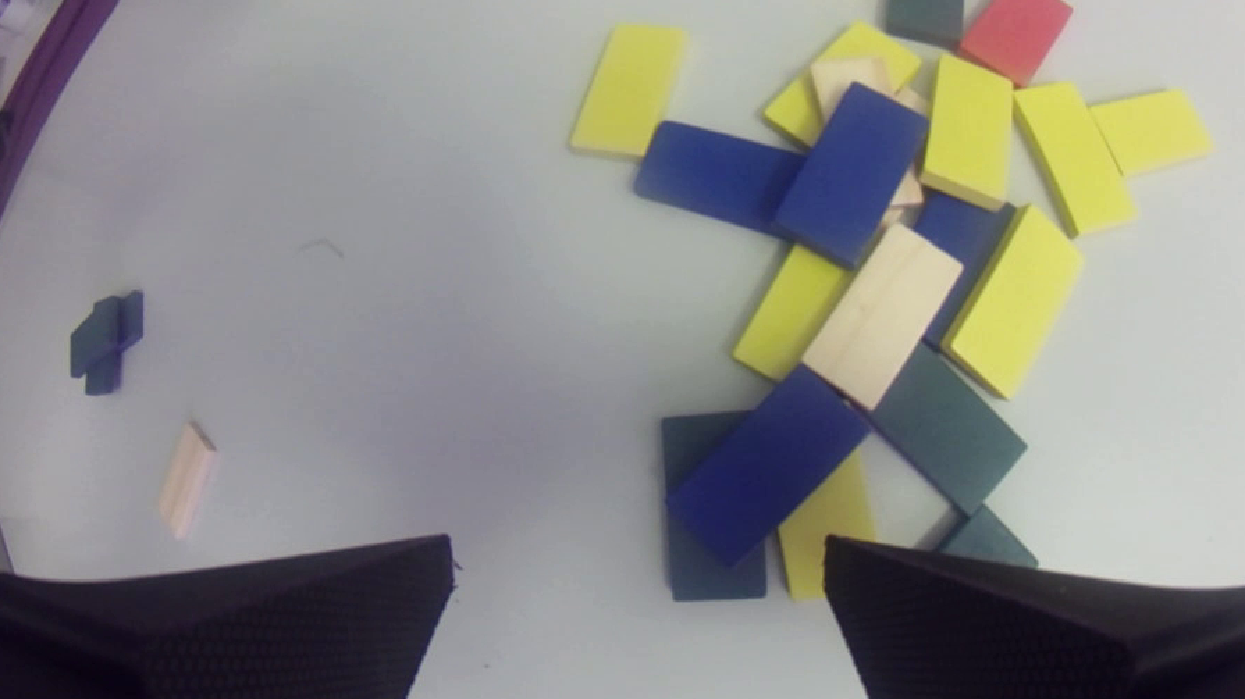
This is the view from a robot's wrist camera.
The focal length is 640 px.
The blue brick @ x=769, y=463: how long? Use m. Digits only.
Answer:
0.043
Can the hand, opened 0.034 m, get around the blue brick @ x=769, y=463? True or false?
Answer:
True
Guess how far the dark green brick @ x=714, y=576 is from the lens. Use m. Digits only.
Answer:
0.137
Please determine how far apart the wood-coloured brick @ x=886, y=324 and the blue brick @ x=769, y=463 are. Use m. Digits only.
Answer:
0.039
